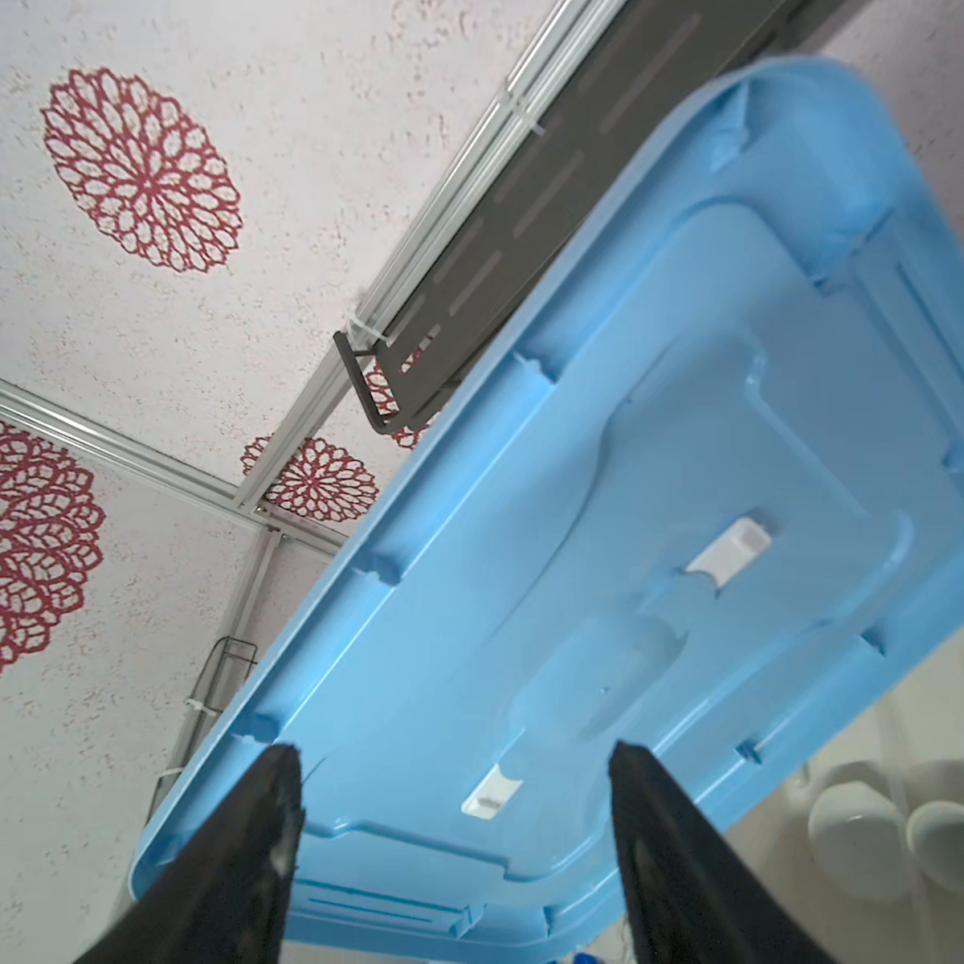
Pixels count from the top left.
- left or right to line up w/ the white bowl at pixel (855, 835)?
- right
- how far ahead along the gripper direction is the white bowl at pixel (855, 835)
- 167 mm
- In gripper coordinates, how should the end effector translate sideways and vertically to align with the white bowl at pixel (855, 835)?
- right: 287 mm and down: 302 mm
